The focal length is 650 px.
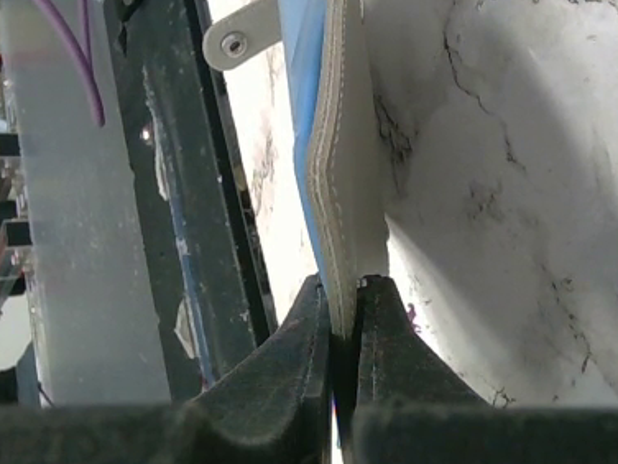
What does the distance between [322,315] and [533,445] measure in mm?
88

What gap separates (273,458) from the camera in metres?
0.062

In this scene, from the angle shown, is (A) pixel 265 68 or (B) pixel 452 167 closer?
(B) pixel 452 167

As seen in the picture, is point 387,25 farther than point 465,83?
Yes

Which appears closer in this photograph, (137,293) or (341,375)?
(341,375)

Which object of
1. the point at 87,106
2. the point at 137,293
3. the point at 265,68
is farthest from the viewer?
the point at 87,106

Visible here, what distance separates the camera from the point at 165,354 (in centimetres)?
42.6

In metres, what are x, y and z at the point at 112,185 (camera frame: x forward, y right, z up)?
(0.510, -0.148, 0.036)

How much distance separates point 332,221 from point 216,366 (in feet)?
0.916

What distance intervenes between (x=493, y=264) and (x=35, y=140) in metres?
0.684

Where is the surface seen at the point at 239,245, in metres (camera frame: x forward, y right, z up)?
(0.342, -0.035, -0.007)

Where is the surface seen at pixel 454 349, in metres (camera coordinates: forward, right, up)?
(0.204, 0.047, -0.038)

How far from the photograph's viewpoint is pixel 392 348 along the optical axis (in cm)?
10.0

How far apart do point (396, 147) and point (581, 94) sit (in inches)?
2.96

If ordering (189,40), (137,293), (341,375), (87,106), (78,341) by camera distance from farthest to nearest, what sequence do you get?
(78,341)
(87,106)
(137,293)
(189,40)
(341,375)

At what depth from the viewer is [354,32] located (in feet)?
0.433

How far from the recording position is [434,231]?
209 millimetres

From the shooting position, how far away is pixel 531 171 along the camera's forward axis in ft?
0.566

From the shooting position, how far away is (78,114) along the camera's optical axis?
58.7 cm

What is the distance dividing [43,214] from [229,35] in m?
0.571

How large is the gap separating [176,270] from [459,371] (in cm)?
23.7

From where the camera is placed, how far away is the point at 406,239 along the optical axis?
0.723ft

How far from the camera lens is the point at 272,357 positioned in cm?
9.9
